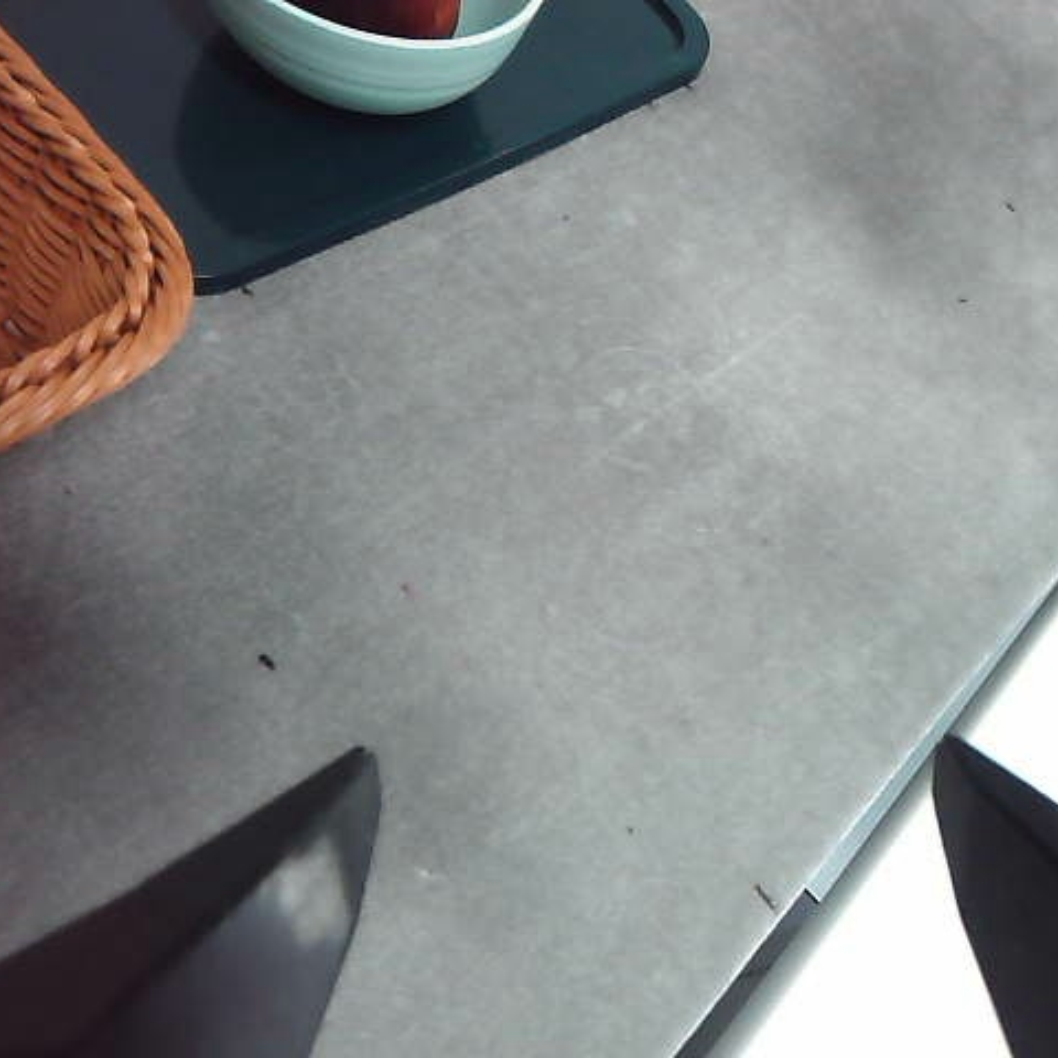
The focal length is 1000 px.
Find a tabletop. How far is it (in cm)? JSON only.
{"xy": [666, 488], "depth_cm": 34.6}
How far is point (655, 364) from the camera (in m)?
0.365
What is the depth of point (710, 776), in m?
0.309
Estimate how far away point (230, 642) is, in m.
0.275
